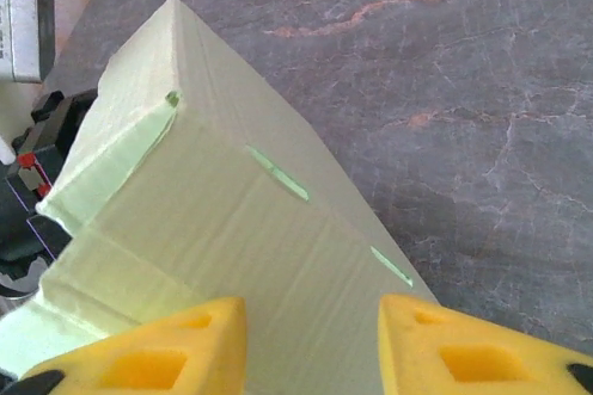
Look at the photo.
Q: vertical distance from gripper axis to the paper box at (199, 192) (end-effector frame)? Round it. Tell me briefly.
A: Around 1 inch up, I think.
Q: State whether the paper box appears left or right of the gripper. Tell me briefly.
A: Left, I think.
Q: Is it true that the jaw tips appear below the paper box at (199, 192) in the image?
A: Yes.
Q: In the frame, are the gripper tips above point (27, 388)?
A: Yes.
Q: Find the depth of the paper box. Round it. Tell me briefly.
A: Close to 4 inches.
